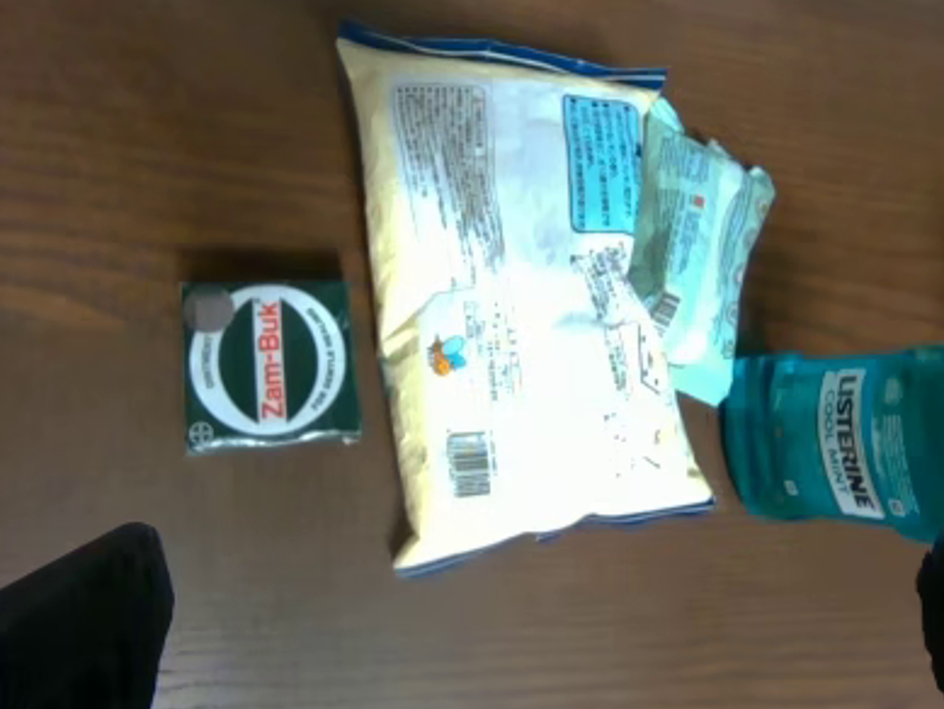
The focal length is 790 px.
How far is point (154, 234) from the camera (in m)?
0.308
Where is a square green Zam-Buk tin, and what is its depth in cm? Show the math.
Position in the image: (270, 329)
Edge pixels: (186, 368), (354, 364)
Span in pixels = sqrt((354 - 186)^2 + (368 - 364)^2) = 168 px
Physical span: about 5.9 cm
Distance from the camera = focal length * physical span / span in pixels = 790 * 5.9 / 168 = 27.7 cm
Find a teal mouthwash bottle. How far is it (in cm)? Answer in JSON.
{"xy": [889, 440], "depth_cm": 28.5}
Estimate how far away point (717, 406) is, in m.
0.382
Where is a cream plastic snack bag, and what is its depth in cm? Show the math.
Position in the image: (527, 384)
Edge pixels: (499, 45), (553, 530)
Span in pixels = sqrt((553 - 499)^2 + (530 - 45)^2) = 488 px
Physical span: about 19.4 cm
Distance from the camera = focal length * physical span / span in pixels = 790 * 19.4 / 488 = 31.4 cm
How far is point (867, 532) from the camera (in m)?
0.403
